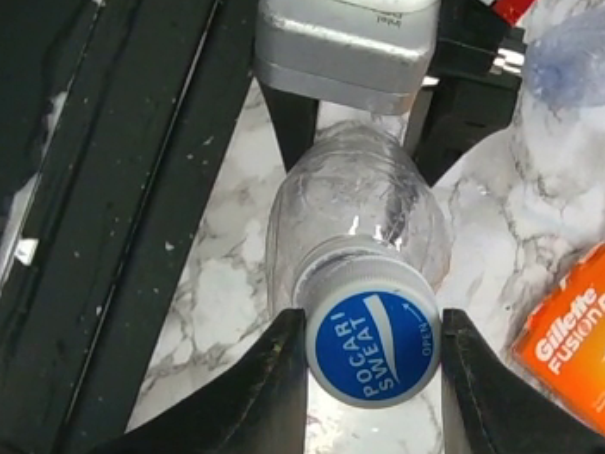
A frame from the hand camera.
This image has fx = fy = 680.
Q: What is the distance between the camera and the point at x=392, y=290? Give it in centimeters.
A: Roughly 13.2 cm from the viewpoint.
Q: In the actual world, the point at x=226, y=346 is how far from the point at x=392, y=290? Give it in centimeters.
A: Just about 32.4 cm.
Q: Find the depth of the point at x=233, y=156. Give it in centimeters.
A: It's about 43.8 cm away.
Q: Quick check: how far is the point at x=14, y=199 from the point at x=0, y=140? Give it in centimeters.
A: ~3.6 cm
Q: How far back from the lens is the point at x=145, y=154? Give it in centimeters.
A: The camera is 43.9 cm from the point at x=145, y=154.
Q: Estimate depth: the point at x=0, y=140. Give it in centimeters.
A: 43.3 cm.
